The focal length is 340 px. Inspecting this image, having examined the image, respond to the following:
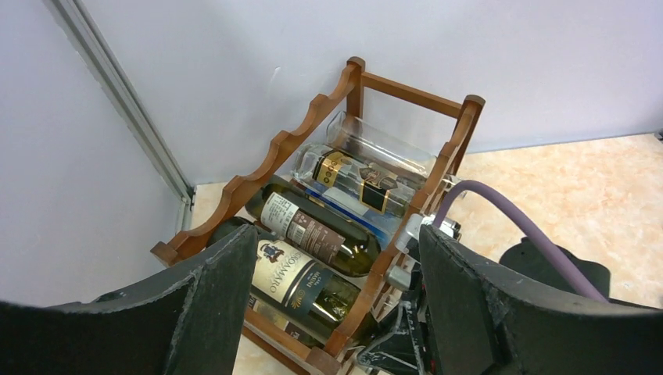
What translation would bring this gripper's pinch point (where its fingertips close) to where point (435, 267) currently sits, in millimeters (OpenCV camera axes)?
(36, 10, -27)

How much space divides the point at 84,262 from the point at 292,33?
443 mm

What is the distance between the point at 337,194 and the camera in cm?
52.4

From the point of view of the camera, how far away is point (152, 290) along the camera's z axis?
0.077 metres

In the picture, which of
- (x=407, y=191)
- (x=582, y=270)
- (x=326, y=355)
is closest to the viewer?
(x=582, y=270)

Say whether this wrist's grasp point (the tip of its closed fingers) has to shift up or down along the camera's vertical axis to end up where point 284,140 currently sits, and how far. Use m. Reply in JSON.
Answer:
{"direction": "up", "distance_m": 0.084}

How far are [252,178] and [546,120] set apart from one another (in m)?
0.695

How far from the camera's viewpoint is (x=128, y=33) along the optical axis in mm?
499

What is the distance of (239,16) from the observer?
1.656ft

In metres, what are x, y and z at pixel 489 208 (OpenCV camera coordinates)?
(0.319, 0.045, 0.703)

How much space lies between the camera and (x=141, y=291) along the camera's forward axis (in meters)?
0.077

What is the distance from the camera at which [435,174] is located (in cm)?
43.7

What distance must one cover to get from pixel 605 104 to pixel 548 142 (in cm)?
13.5

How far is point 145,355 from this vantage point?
0.064 meters

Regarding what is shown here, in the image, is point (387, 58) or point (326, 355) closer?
point (326, 355)

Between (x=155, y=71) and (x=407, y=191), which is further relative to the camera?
(x=155, y=71)

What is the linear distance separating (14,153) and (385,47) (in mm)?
520

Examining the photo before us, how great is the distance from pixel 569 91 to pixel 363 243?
59.1 centimetres

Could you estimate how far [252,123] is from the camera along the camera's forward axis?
66.2 cm

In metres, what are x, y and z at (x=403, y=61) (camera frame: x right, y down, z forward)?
(0.118, -0.226, 0.602)

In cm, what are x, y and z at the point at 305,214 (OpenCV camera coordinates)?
(-4.4, 3.7, 46.6)

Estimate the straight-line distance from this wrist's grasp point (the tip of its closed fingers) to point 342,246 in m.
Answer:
0.311

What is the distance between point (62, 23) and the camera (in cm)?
44.1

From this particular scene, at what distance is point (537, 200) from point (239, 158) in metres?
0.643

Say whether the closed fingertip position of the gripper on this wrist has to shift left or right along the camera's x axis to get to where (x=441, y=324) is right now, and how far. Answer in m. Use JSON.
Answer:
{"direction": "right", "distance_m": 0.036}

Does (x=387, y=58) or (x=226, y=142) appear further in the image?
(x=226, y=142)

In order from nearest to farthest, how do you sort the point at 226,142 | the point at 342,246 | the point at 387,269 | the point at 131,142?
the point at 387,269 < the point at 342,246 < the point at 131,142 < the point at 226,142
